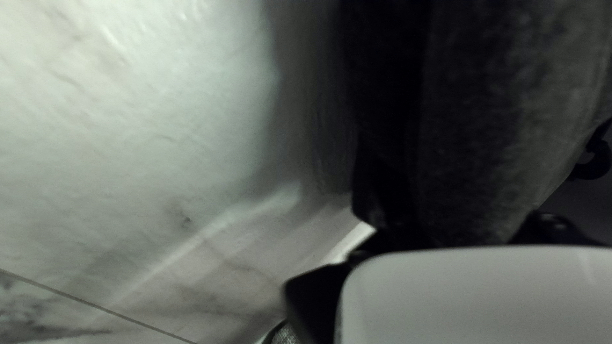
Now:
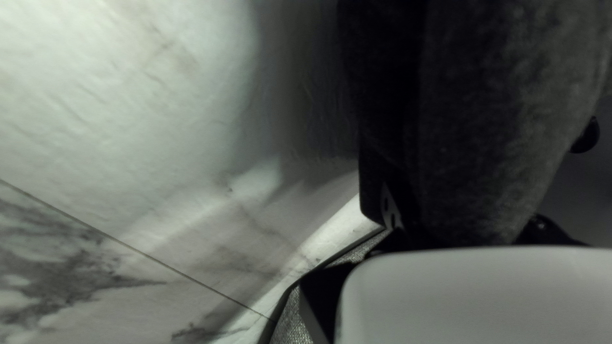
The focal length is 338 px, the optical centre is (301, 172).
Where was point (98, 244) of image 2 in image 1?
[6, 288]
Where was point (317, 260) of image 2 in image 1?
hidden
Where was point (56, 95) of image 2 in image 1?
out of view
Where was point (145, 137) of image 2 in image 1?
[60, 154]
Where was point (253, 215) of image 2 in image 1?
[220, 249]
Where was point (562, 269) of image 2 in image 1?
on the gripper
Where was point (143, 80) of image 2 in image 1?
[49, 80]
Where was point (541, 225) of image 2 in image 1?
on the gripper
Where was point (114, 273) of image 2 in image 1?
[35, 323]
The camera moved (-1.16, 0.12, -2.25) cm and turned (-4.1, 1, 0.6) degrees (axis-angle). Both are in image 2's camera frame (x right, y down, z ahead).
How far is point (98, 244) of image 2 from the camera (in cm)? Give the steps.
In image 1: (6, 288)
Lens distortion: small
Corrected for the turn = (6, 288) rotated by (4.1, -1, -0.6) degrees = (3, 266)
Shift in x = 3 - 98 = -95 px
Pixels from centre = 3 - 301 = -298 px
Depth = (focal length * move right - pixels from centre * move ahead) / shift = (338 * (-1.16) - (-298) * (-2.25)) / (-95) = (-392.08 - 670.5) / (-95) = -1062.58 / (-95) = 11.2 cm
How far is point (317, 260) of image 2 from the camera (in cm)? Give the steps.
In image 1: hidden, so can't triangulate
Depth ~ 24.2 cm
